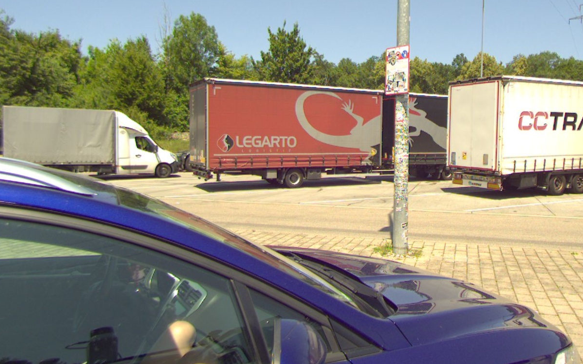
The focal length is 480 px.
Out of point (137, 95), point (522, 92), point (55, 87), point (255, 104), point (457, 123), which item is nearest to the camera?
point (522, 92)

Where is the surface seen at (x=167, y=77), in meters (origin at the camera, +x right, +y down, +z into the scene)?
(-11.68, -9.56, 46.42)

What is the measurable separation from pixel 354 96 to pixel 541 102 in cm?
742

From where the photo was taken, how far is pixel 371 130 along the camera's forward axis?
20568 mm

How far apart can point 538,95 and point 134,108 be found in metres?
26.6

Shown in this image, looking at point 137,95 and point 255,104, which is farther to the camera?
point 137,95

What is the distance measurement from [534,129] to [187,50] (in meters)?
31.6

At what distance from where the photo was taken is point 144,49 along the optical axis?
44365 mm

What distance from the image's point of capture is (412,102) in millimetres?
21531

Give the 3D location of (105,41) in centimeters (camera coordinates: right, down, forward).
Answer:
(-1702, -1248, 4538)

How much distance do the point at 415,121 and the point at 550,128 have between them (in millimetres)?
6439

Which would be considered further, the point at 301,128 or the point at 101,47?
the point at 101,47

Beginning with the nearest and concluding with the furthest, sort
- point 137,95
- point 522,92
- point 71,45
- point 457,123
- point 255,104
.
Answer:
point 522,92 < point 457,123 < point 255,104 < point 137,95 < point 71,45

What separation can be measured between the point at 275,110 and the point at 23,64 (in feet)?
93.2

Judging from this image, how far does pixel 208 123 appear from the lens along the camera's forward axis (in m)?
17.7

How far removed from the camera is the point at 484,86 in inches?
609

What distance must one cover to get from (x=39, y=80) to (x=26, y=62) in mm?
1871

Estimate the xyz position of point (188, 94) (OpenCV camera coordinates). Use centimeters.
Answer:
(-404, -336, 1940)

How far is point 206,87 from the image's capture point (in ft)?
57.4

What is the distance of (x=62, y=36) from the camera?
52306 millimetres

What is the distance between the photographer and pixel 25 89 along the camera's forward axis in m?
37.9

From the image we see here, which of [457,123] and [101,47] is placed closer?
[457,123]

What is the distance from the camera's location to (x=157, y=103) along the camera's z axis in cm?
3891
